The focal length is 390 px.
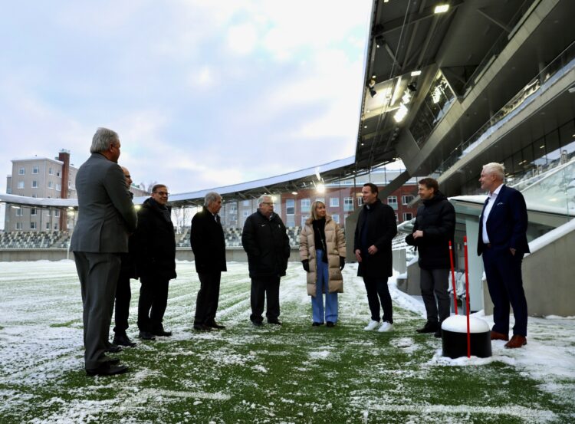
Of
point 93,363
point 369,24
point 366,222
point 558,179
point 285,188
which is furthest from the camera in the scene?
point 285,188

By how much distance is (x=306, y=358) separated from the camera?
11.6 feet

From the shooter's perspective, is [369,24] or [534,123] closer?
[369,24]

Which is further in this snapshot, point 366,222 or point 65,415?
point 366,222

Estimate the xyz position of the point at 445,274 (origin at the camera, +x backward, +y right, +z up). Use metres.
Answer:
(-4.60, 1.88, -0.75)

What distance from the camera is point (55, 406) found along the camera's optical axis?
2383 mm

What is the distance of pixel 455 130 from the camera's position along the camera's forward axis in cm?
2175

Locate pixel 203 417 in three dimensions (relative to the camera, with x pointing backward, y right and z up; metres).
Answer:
(-2.22, -0.48, -1.19)

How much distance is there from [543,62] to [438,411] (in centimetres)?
1732

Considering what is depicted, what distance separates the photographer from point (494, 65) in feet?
52.5

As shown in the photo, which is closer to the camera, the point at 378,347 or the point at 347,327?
the point at 378,347

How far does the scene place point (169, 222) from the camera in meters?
4.87

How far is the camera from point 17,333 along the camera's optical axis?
4.68 m

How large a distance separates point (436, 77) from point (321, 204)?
56.4 feet

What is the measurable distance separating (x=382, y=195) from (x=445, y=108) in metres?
14.8

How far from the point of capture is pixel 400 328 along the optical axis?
17.0 feet

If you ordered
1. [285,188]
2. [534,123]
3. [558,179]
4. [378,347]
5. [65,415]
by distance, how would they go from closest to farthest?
1. [65,415]
2. [378,347]
3. [558,179]
4. [534,123]
5. [285,188]

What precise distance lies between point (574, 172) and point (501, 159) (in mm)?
16163

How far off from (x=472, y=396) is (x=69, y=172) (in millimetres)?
78792

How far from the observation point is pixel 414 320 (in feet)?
19.4

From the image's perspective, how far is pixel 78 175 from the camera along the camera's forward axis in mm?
3232

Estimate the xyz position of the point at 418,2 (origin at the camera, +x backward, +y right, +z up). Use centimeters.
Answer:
(-1216, 412, 660)

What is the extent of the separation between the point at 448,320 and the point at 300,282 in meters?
10.6
